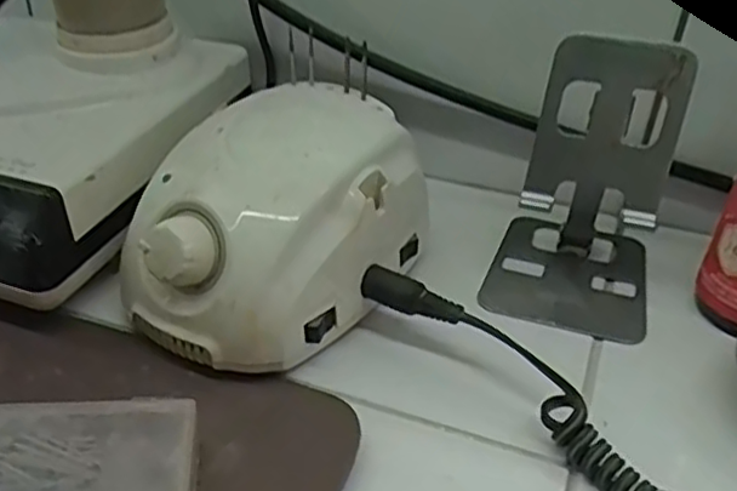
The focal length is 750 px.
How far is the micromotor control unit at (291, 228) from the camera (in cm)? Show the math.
Opposite edges: (127, 230), (428, 230)
Real size ≈ 14.1 cm
Apparent size = 428 − 127 = 301 px
Depth = focal length × real size ÷ apparent size = 750 × 14.1 ÷ 301 = 35.1 cm
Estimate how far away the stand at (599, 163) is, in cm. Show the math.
Opposite edges: (616, 38), (558, 328)
Real size ≈ 13.9 cm
Apparent size = √((616 − 558)² + (328 − 38)²) = 296 px
Depth = focal length × real size ÷ apparent size = 750 × 13.9 ÷ 296 = 35.2 cm
